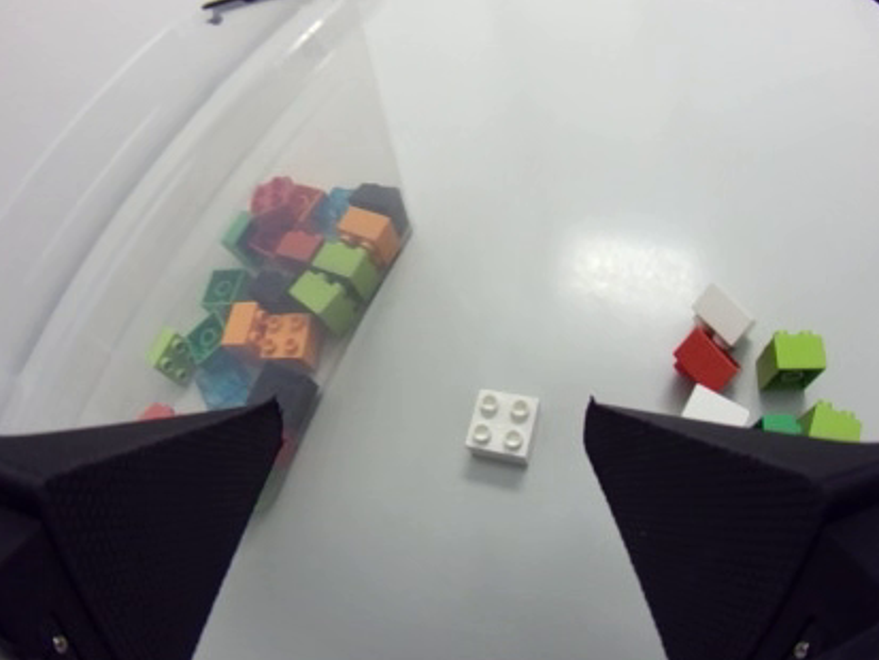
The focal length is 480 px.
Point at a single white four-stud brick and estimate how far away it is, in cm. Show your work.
Position in the image: (503, 422)
Opposite edges: (471, 420), (532, 432)
Apparent span = √((532 − 471)² + (432 − 420)²) = 62 px
Physical span ≈ 3.1 cm
Depth = focal length × physical span ÷ apparent span = 480 × 3.1 ÷ 62 = 24.0 cm
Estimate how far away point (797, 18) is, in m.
0.38
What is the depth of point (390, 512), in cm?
24.0
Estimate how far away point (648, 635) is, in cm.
17.1
